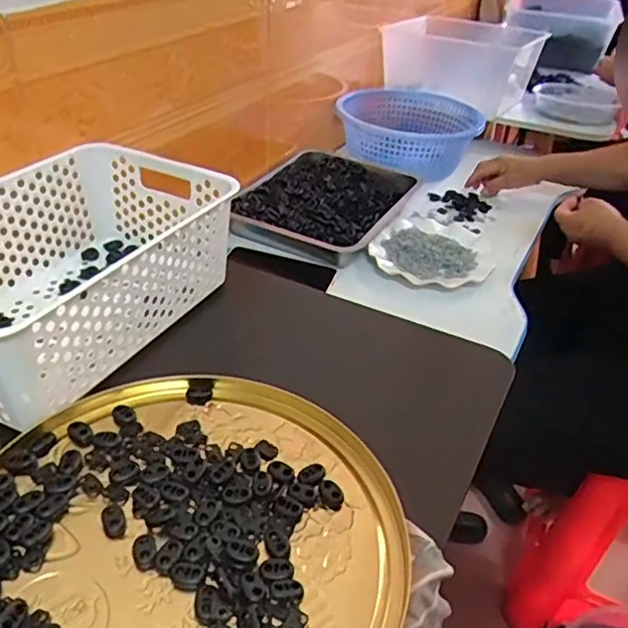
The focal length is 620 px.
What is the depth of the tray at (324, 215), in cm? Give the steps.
Opposite edges: (230, 230), (418, 183)
Actual size ≈ 31.6 cm
Size in the image = sqrt((418 - 230)^2 + (230 - 183)^2) = 194 px
Depth = focal length * actual size / size in the image = 620 * 31.6 / 194 = 101.0 cm
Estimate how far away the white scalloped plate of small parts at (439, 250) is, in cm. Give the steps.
Opposite edges: (371, 242), (493, 270)
Actual size ≈ 18.4 cm
Size in the image = sqrt((493 - 371)^2 + (270 - 242)^2) = 125 px
Depth = focal length * actual size / size in the image = 620 * 18.4 / 125 = 91.3 cm
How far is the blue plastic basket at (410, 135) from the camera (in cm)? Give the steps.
Opposite edges: (335, 105), (467, 149)
Actual size ≈ 26.6 cm
Size in the image = sqrt((467 - 335)^2 + (149 - 105)^2) = 139 px
Depth = focal length * actual size / size in the image = 620 * 26.6 / 139 = 118.6 cm
